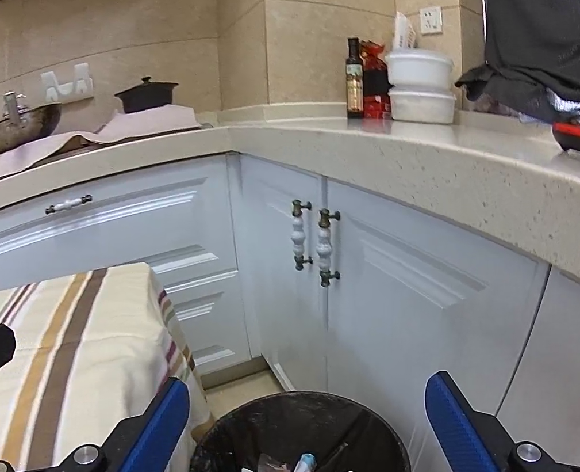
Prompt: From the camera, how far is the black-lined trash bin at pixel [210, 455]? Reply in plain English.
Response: 387 mm, roughly.

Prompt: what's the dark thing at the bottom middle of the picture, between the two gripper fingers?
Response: a black-lined trash bin

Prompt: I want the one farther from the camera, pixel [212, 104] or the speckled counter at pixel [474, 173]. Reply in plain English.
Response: Pixel [212, 104] sits farther back.

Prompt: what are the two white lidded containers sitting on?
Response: the speckled countertop

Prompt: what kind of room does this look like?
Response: it looks like a kitchen with pale cabinets and tiled walls.

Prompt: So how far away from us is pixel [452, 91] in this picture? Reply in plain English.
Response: The depth is 785 mm.

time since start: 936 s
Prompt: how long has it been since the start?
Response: it's been 936 seconds since the start.

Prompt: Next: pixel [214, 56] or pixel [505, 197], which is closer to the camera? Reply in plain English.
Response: Pixel [505, 197] is nearer.

